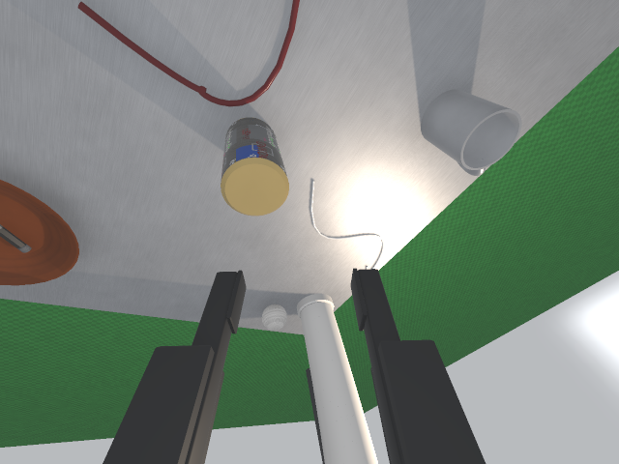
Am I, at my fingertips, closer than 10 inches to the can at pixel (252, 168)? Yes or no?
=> Yes.
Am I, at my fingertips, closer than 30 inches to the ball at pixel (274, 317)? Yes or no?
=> Yes.
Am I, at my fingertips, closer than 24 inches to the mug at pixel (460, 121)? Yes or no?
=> Yes.
